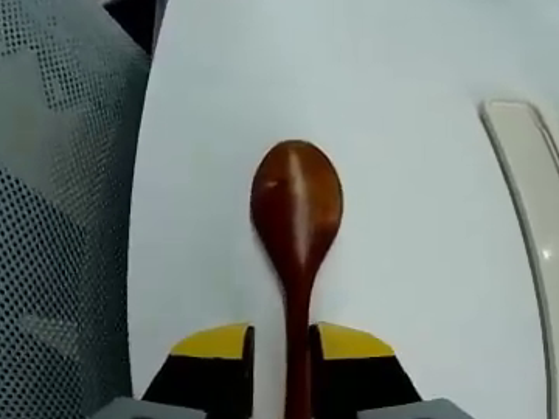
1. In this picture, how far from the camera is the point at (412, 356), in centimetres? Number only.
12.1
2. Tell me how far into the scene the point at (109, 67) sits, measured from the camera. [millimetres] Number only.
187
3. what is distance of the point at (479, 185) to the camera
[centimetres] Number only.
15.2
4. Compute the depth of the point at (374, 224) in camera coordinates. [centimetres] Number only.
14.5
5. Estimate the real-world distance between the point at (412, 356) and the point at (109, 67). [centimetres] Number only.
24.3
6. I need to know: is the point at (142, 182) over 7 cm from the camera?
yes
